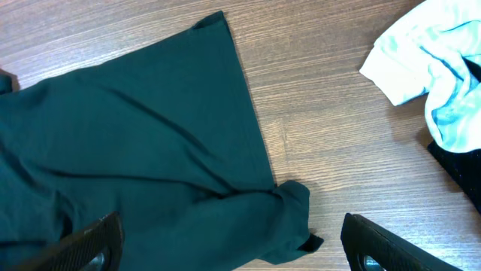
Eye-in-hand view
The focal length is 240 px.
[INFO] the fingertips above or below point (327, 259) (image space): above
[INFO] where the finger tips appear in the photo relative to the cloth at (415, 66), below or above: below
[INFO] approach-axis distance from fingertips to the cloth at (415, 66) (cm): 19
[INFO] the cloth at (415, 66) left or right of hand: right
